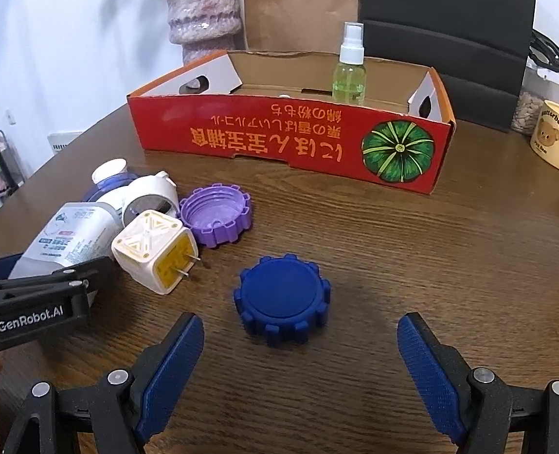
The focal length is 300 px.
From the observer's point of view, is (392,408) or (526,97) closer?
(392,408)

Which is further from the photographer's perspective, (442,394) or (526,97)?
(526,97)

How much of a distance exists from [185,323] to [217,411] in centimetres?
6.0

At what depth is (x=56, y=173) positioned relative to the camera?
0.321 m

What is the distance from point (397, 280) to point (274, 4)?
1.533ft

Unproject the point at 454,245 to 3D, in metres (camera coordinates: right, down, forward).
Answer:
(0.129, 0.013, 0.193)

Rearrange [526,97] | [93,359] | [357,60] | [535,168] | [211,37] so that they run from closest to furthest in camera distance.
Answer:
[93,359], [357,60], [535,168], [526,97], [211,37]

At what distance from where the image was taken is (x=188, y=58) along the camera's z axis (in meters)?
0.457

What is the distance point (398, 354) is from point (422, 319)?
0.054 metres

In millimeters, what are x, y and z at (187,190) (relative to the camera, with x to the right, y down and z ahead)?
(-83, -33, 259)

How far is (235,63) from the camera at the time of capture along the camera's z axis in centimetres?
43.6

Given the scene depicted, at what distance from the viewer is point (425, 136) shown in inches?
7.86

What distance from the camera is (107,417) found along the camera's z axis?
53 mm

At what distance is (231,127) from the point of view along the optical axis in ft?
0.859

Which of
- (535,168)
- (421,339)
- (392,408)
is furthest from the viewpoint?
(535,168)

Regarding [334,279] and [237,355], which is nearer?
[237,355]

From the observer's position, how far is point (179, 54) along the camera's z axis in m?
0.562

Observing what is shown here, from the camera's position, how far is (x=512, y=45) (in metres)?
0.260

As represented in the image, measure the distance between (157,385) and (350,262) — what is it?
145mm

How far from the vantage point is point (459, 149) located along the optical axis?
298 millimetres

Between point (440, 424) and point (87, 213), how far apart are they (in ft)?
0.733

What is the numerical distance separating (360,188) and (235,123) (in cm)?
12.5

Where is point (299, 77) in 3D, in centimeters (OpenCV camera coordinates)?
(2.8, -23.1, 42.0)
